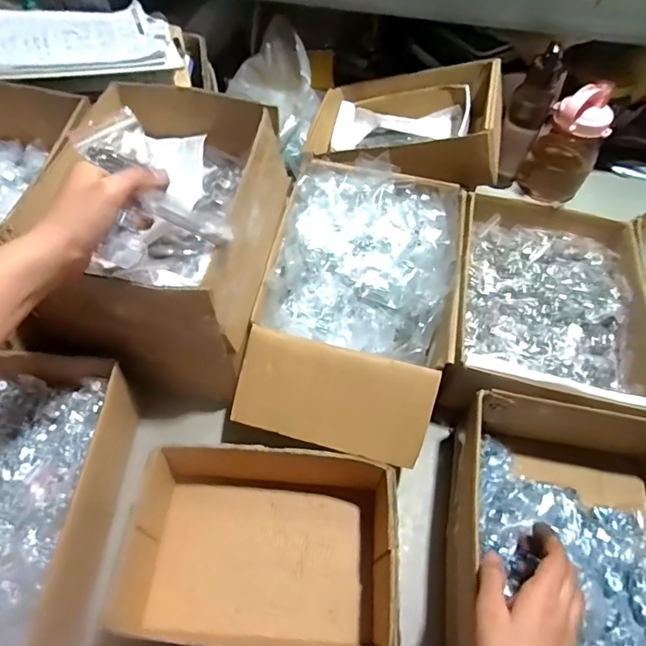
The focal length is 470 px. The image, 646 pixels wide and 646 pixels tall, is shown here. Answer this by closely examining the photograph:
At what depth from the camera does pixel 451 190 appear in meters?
0.709

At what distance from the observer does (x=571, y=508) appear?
1.770 feet

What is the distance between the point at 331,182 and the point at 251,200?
179mm

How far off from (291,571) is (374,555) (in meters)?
0.090

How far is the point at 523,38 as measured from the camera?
81.4 centimetres

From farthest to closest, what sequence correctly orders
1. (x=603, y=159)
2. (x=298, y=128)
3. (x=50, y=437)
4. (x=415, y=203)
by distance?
(x=603, y=159) → (x=298, y=128) → (x=415, y=203) → (x=50, y=437)

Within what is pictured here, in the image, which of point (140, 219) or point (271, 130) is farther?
point (271, 130)

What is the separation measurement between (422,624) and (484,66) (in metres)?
0.826

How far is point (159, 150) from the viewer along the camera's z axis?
667 mm

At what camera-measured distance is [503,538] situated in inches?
18.67

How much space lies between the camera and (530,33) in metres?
0.804

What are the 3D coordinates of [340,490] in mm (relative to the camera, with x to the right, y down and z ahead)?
(21, 196, 549)

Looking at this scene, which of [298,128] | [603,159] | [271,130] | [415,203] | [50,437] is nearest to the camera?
[50,437]

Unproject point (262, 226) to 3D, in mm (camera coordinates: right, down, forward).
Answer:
(-77, -122, 594)

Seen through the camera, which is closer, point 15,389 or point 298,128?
point 15,389

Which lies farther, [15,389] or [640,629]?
[15,389]

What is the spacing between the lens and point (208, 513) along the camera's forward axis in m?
0.523

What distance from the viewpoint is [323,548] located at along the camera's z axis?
516 mm

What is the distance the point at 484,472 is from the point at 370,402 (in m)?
0.167

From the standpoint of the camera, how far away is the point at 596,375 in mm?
629

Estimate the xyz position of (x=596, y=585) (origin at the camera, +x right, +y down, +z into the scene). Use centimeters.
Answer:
(28.0, 26.9, 48.0)

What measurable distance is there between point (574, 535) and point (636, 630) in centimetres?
9.9

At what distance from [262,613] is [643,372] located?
53.5 cm
